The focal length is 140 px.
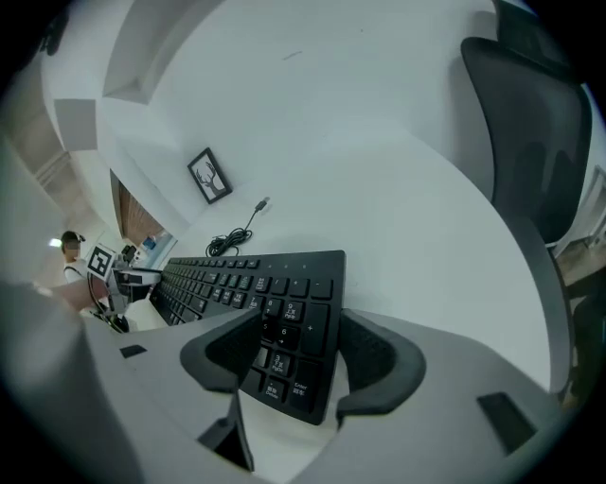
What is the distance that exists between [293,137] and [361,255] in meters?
0.395

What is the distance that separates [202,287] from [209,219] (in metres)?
0.346

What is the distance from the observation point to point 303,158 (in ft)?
1.345

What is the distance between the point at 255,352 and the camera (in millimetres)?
90

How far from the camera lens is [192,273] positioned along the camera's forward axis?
171 mm

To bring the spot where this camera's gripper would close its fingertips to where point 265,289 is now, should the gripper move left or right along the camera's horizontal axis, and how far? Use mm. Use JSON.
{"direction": "left", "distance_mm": 27}

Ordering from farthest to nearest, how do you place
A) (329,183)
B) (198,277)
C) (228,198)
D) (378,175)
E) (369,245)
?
(228,198) → (329,183) → (378,175) → (198,277) → (369,245)

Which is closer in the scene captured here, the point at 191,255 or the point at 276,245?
the point at 276,245

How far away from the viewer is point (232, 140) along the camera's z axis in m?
0.395

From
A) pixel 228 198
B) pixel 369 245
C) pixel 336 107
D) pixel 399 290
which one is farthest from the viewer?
pixel 228 198

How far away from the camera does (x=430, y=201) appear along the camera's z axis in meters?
0.135

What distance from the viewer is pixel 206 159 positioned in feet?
1.472

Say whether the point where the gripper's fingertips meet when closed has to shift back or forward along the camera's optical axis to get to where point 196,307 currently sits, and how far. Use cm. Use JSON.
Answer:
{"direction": "forward", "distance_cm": 2.9}

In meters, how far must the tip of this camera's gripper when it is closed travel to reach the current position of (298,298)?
0.009

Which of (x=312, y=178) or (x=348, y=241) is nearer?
(x=348, y=241)

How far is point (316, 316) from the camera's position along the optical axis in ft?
0.340

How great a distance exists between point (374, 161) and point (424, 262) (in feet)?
0.714

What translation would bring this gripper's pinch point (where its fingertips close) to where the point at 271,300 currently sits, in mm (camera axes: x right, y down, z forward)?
(-21, 2, 12)

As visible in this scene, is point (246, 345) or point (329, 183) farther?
point (329, 183)

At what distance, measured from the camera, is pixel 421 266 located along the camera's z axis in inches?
4.08

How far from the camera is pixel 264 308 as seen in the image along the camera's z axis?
0.116 m

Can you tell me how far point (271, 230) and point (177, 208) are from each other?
0.529 m

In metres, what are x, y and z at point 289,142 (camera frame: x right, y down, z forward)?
(-0.041, -0.285, 0.378)

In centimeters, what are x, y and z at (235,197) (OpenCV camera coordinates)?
(-23.0, -13.9, 44.9)

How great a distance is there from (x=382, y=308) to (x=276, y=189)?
1.028ft

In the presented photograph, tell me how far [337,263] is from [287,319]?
2.48 inches

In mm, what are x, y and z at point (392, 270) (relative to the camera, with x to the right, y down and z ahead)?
(80, 29, 114)
